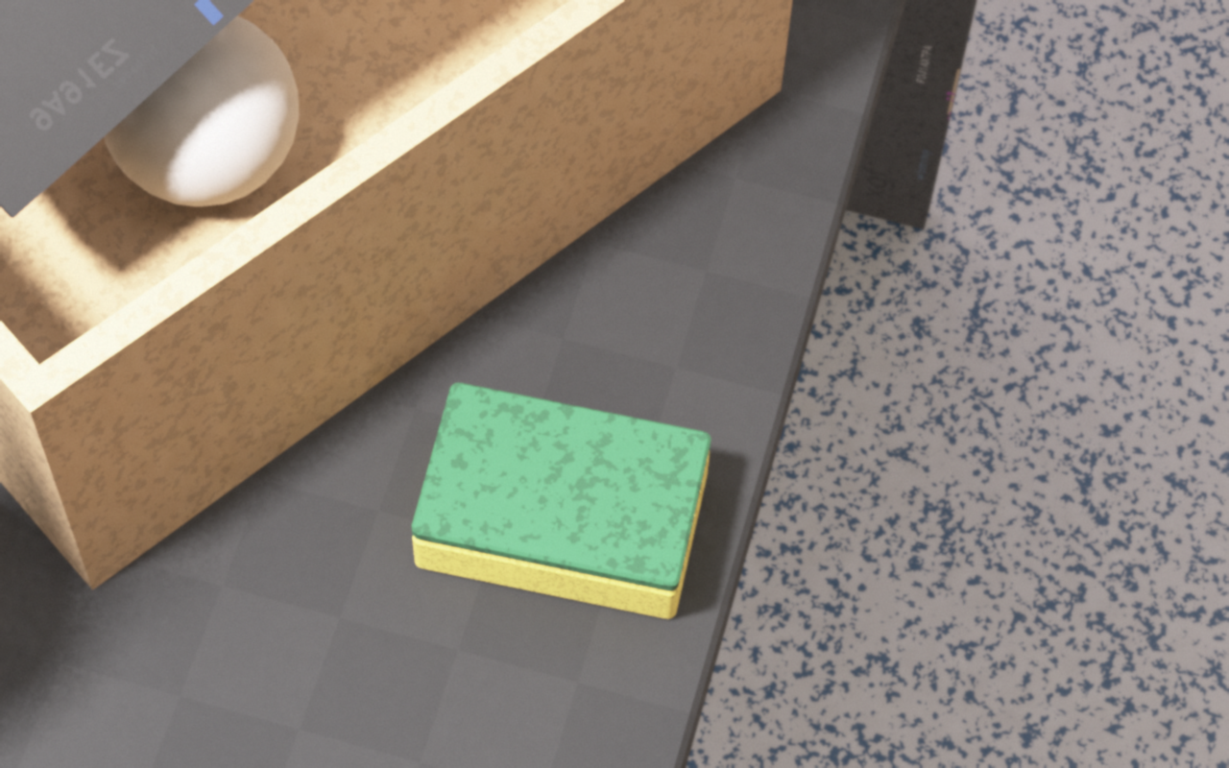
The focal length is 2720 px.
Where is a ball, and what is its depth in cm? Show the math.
Location: (212, 122)
Edge pixels: (149, 191), (288, 65)
Size in the image = sqrt((288 - 149)^2 + (191 - 65)^2) = 188 px
Actual size ≈ 6.3 cm
Distance from the camera = focal length * actual size / size in the image = 2720 * 6.3 / 188 = 91.1 cm
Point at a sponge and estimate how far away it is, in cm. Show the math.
Location: (561, 500)
Edge pixels: (428, 472), (694, 526)
Size in the image = sqrt((694 - 428)^2 + (526 - 472)^2) = 271 px
Actual size ≈ 8.6 cm
Distance from the camera = focal length * actual size / size in the image = 2720 * 8.6 / 271 = 86.3 cm
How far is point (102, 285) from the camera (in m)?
0.922
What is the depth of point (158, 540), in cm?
87.9
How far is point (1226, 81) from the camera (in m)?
2.081
